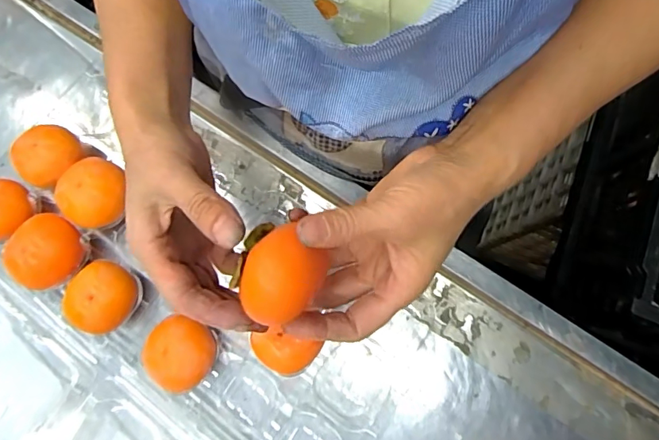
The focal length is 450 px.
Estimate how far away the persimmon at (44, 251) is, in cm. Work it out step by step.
Endpoints: (71, 224), (16, 282)
Real span ≈ 7.0 cm
Apparent span = √((71 - 16)² + (282 - 224)²) = 80 px
Depth = focal length · real span / apparent span = 450 · 7.0 / 80 = 39.4 cm
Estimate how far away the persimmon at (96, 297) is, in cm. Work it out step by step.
Endpoints: (125, 268), (72, 327)
Real span ≈ 6.7 cm
Apparent span = √((125 - 72)² + (327 - 268)²) = 79 px
Depth = focal length · real span / apparent span = 450 · 6.7 / 79 = 38.2 cm
